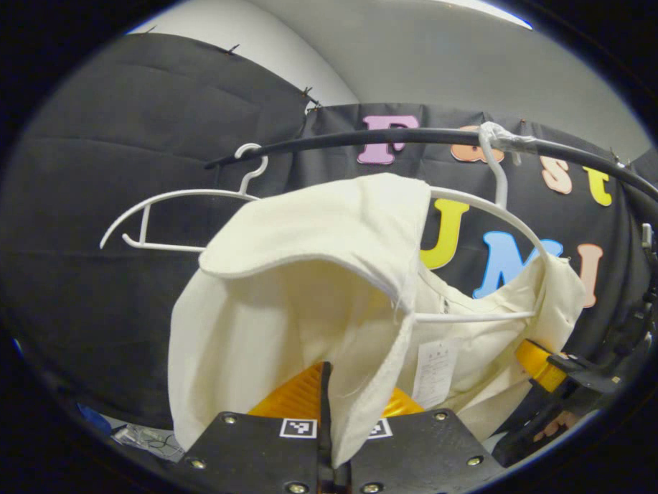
(1) Which of the black rail at (x=420, y=136) and the point at (x=404, y=411) is at the front, depth-wise?
Solution: The point at (x=404, y=411) is nearer the lens.
(2) Which of the point at (x=362, y=218) and the point at (x=359, y=75) is at the front, depth-wise?
Solution: The point at (x=362, y=218) is nearer the lens.
(3) Which of the point at (x=161, y=361) and the point at (x=322, y=377) is at the front, depth-wise?
Solution: The point at (x=322, y=377) is nearer the lens.
